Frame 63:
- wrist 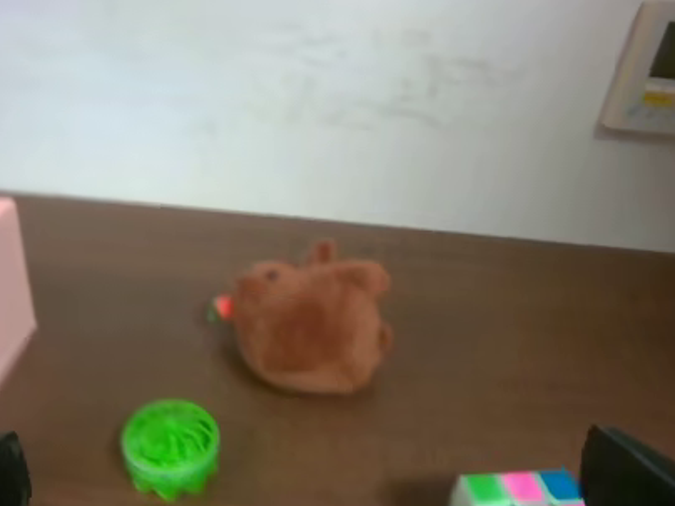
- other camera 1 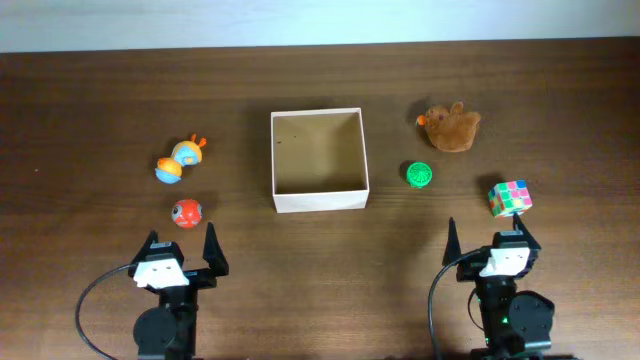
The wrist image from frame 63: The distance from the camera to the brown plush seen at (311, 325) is 0.344 m.
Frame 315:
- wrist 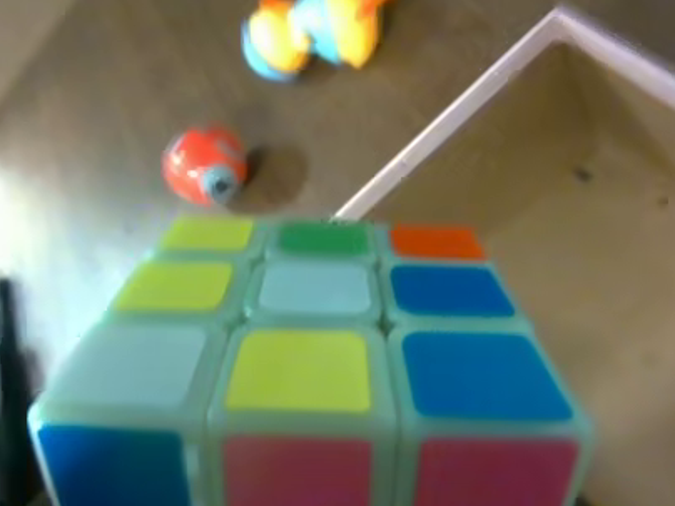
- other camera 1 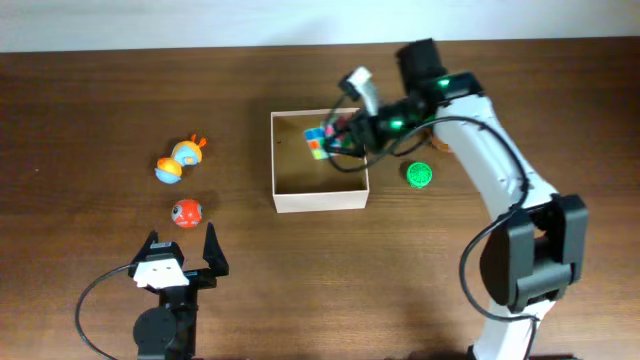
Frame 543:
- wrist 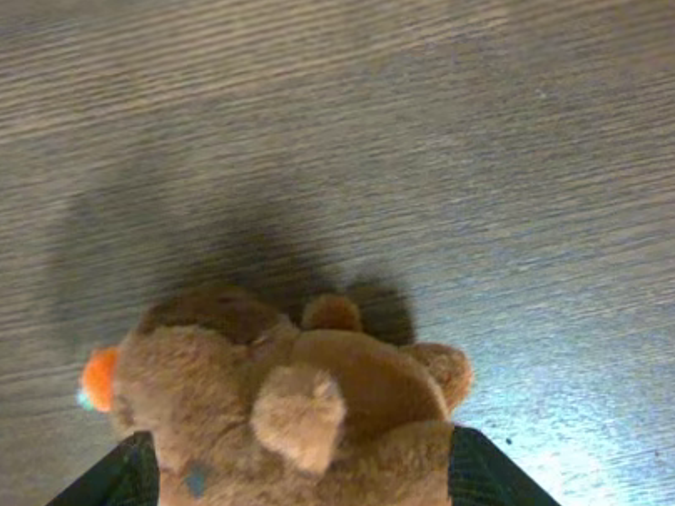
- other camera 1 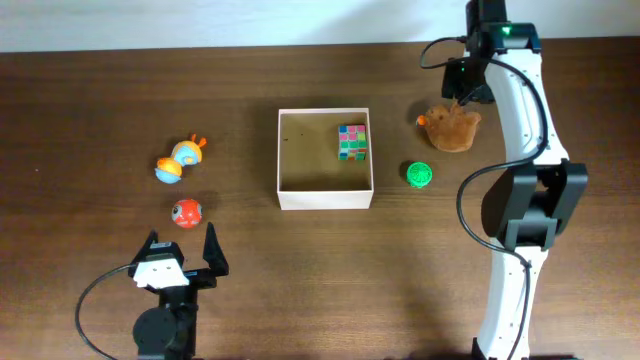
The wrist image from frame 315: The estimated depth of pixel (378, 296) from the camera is 0.078 m.
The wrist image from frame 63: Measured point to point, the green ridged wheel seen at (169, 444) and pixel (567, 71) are 0.519 m apart.
